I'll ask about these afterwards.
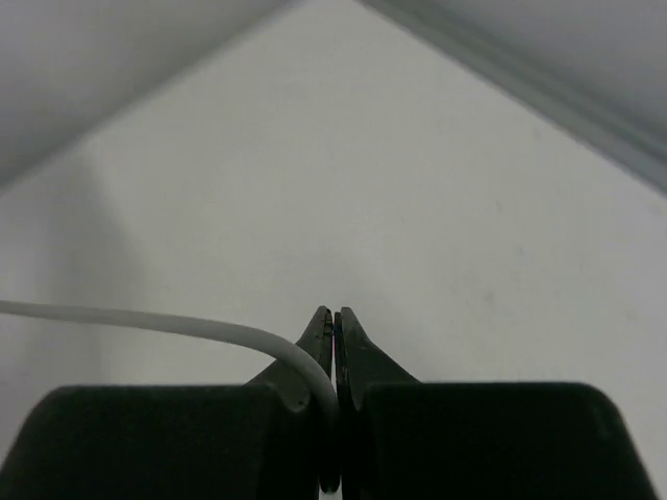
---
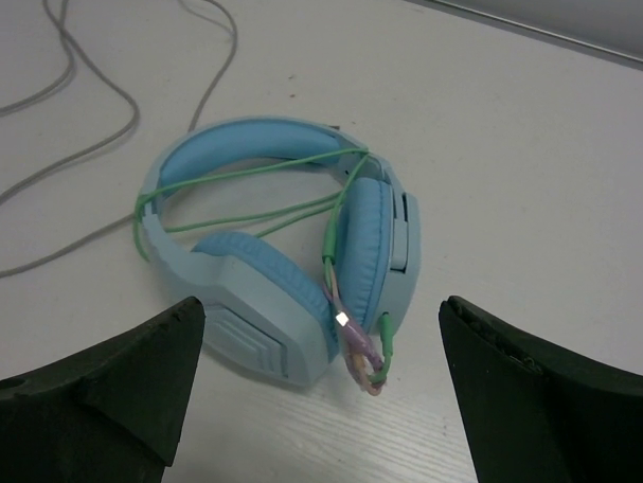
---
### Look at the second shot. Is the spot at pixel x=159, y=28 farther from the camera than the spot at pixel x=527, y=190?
yes

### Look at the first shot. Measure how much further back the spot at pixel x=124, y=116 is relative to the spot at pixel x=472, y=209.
165 millimeters

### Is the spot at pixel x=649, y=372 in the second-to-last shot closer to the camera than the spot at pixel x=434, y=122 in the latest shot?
yes

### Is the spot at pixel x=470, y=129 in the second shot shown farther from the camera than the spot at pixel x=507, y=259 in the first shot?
yes

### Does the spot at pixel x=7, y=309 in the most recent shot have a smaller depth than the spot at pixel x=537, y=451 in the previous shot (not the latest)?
no

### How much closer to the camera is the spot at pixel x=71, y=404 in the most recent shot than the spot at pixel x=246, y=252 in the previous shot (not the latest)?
290 millimeters

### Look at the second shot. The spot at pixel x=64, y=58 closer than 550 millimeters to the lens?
yes

